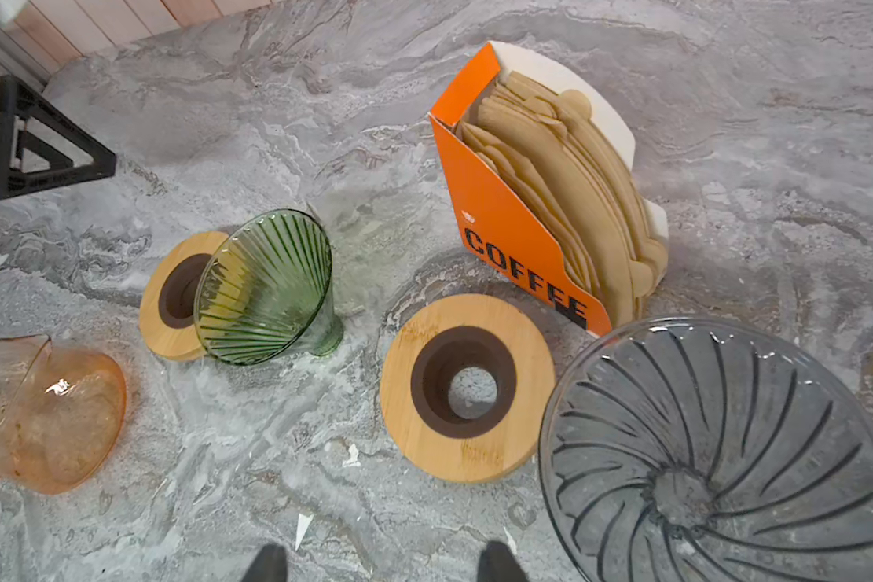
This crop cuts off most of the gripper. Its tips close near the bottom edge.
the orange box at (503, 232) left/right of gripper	Right.
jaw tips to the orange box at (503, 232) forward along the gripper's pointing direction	208 mm.
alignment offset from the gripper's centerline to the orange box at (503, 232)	71 mm to the right, 26 mm down.
